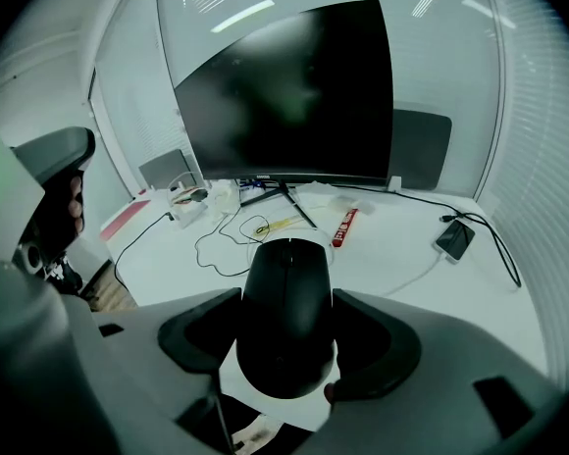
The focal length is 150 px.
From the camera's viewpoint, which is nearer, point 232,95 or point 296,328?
point 296,328

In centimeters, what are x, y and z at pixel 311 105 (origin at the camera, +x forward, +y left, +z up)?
(23.0, -5.2, 23.6)

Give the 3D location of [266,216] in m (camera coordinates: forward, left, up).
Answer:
(0.438, 0.054, 0.033)

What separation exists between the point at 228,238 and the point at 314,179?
0.915ft

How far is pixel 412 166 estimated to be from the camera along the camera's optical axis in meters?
0.335

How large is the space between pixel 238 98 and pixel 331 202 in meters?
0.375

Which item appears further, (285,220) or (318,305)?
(285,220)

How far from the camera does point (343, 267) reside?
0.883ft

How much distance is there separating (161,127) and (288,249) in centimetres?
103.3

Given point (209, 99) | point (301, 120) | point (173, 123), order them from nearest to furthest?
point (301, 120), point (209, 99), point (173, 123)

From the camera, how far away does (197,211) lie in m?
0.534

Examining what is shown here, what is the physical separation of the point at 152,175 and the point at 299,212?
1.264m

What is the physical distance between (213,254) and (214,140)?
0.342 m

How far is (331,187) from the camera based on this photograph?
457 millimetres

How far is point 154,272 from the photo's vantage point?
1.144ft

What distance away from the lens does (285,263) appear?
10.9cm

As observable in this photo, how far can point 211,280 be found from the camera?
303 mm

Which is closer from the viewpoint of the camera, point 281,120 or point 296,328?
point 296,328

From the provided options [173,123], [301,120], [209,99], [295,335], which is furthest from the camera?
[173,123]

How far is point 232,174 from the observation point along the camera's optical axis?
1.466 ft

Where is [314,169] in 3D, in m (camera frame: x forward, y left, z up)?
(0.318, -0.069, 0.133)

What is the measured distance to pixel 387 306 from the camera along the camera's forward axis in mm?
67

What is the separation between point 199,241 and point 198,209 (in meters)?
0.188
